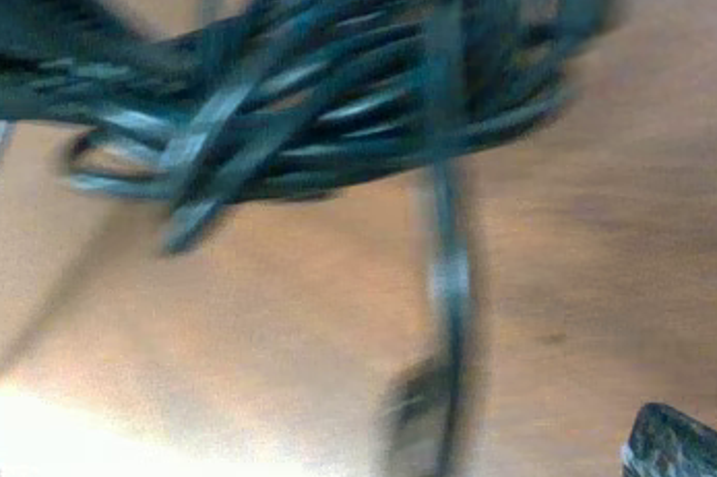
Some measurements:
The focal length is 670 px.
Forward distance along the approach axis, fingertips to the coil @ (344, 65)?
Something like 7.4 cm.
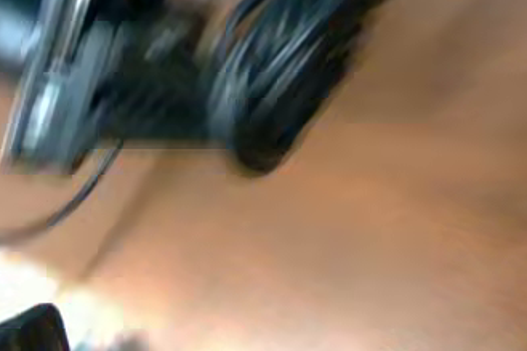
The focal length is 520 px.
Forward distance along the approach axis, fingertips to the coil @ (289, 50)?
Something like 11.7 cm.
